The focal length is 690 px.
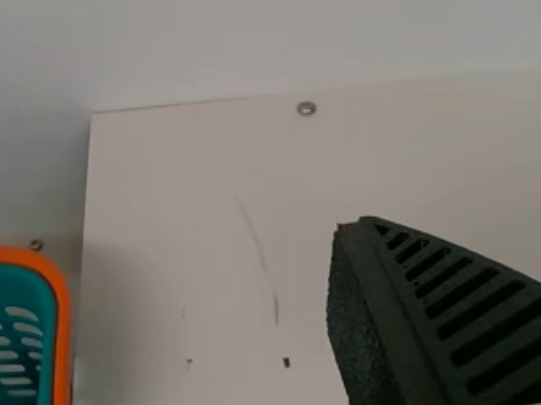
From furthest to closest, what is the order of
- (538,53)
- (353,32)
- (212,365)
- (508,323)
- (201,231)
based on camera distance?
(538,53)
(353,32)
(201,231)
(212,365)
(508,323)

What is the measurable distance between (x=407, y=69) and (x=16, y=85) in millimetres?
299

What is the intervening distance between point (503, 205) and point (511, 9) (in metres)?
0.142

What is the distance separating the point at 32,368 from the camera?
0.487 meters

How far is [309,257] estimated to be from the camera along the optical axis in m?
0.456

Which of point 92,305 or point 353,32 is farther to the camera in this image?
point 353,32

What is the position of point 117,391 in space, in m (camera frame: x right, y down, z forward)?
(-0.091, 0.112, 0.403)

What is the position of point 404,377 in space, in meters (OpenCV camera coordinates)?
(0.016, 0.022, 0.089)

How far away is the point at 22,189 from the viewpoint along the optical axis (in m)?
0.592

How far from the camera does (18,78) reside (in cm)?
49.9

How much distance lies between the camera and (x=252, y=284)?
1.460 feet

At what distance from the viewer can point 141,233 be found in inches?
18.45

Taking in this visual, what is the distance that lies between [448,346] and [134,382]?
0.343 meters

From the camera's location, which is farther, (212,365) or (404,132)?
(404,132)

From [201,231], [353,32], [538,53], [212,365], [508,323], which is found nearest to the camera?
[508,323]

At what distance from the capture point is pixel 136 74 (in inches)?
20.08

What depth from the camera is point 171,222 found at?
473 millimetres

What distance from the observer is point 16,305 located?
428 mm

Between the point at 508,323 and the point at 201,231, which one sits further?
the point at 201,231

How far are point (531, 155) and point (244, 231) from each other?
0.207m

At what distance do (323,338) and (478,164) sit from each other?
0.173 meters

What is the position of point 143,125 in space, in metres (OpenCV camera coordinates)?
(-0.099, -0.060, 0.527)

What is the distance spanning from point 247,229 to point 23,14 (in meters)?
0.215
